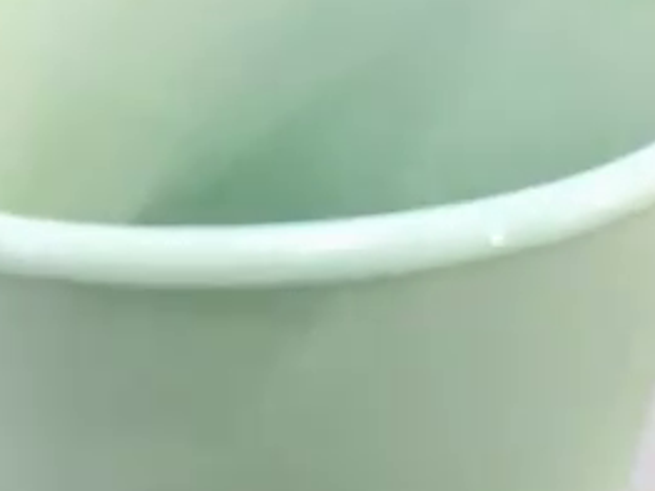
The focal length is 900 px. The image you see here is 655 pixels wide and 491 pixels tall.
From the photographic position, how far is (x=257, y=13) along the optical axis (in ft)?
0.386

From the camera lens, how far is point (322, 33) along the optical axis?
0.391ft

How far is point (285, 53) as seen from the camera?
120mm

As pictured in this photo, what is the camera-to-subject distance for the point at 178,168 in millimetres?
123

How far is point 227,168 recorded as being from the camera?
126mm

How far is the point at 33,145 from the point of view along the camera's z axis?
10.8 cm
